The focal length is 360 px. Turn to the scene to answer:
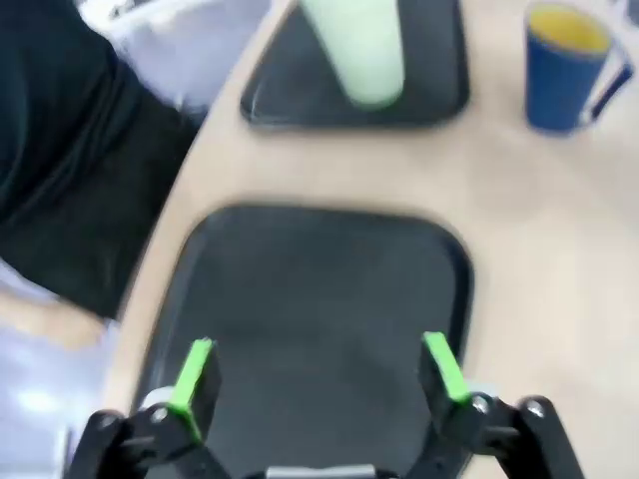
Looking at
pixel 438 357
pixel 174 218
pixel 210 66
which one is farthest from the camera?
pixel 210 66

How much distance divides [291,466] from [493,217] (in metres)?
0.257

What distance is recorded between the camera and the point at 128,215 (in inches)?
15.63

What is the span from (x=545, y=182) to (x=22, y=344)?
2.520 meters

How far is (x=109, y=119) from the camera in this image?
36.5 centimetres

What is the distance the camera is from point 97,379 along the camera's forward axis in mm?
1379

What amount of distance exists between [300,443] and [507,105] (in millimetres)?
368

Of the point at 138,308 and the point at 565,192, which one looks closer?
the point at 565,192

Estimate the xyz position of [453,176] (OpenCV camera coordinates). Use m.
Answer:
(0.121, -0.062, 0.303)

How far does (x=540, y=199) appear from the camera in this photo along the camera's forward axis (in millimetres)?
269

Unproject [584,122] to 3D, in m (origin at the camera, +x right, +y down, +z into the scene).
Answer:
(0.271, -0.126, 0.280)

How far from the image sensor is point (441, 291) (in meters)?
0.262

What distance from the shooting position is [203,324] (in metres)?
0.310

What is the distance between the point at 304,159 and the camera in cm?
35.8

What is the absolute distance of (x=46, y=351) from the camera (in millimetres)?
1537

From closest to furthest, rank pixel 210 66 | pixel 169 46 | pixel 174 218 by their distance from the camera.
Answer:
pixel 174 218, pixel 210 66, pixel 169 46

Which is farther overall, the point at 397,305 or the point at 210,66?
the point at 210,66

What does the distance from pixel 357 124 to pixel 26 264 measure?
1.369 feet

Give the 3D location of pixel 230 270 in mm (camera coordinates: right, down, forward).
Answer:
(-81, 23, 324)

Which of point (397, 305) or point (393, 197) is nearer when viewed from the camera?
point (397, 305)

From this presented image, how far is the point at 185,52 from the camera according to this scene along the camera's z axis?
2260mm

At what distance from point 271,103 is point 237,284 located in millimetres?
226

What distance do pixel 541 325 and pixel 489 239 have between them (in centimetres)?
8.1
